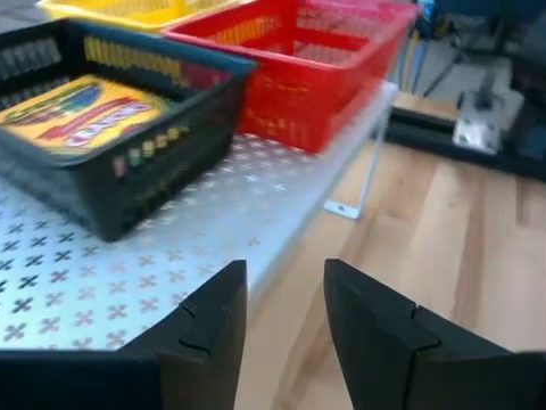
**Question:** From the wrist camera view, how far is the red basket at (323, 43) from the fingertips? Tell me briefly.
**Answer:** The distance from the fingertips to the red basket at (323, 43) is 252 mm.

